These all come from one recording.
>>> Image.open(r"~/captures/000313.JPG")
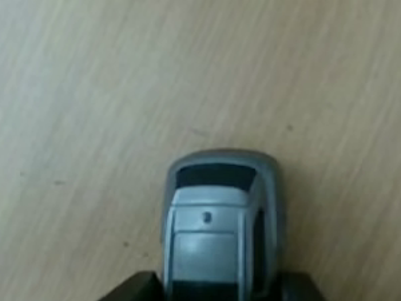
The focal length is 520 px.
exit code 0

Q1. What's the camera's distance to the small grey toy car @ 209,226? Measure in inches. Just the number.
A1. 4.0

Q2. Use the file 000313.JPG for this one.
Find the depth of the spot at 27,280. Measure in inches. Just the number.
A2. 5.3

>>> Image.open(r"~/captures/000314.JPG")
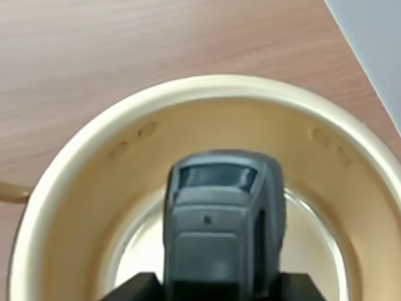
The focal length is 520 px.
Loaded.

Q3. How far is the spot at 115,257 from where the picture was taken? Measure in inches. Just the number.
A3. 10.1

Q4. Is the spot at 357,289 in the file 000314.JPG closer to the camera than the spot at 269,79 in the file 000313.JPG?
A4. No

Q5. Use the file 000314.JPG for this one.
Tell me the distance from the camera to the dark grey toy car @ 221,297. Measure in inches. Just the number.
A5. 4.1

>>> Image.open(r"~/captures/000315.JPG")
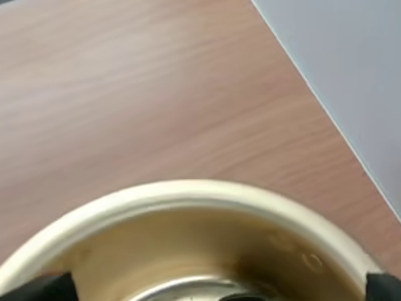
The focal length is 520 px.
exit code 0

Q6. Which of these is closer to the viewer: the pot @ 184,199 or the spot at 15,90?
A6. pot @ 184,199

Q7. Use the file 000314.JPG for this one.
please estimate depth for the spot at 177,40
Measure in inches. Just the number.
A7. 12.8

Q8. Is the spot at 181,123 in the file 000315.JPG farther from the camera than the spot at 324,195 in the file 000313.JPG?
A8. Yes

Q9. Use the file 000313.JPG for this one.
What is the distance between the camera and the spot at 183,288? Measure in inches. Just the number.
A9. 4.1

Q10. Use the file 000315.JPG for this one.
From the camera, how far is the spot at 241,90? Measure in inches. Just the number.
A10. 11.4

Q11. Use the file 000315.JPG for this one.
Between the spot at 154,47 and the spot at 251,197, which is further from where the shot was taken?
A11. spot at 154,47

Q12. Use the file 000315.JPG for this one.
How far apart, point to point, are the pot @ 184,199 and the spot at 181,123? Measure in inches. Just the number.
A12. 4.2

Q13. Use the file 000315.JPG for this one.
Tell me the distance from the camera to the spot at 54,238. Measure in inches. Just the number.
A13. 7.1

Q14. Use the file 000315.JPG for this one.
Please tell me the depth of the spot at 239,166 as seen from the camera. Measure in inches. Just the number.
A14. 10.5

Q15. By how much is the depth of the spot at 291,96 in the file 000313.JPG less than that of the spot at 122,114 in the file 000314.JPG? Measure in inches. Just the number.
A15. 4.1

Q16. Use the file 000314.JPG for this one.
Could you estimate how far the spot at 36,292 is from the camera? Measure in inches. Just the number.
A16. 7.6

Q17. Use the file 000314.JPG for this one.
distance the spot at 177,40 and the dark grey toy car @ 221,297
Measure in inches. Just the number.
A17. 9.6

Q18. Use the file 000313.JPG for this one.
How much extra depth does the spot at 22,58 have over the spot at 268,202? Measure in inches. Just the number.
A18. 1.2

